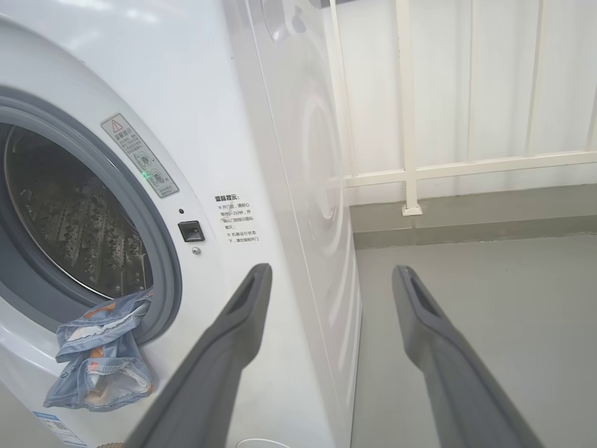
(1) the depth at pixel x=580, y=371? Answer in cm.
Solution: 50.1
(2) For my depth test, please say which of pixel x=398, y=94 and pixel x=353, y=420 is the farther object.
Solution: pixel x=398, y=94
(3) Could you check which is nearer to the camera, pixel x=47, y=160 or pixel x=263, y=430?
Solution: pixel x=263, y=430
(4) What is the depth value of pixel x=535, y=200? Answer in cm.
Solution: 94.6
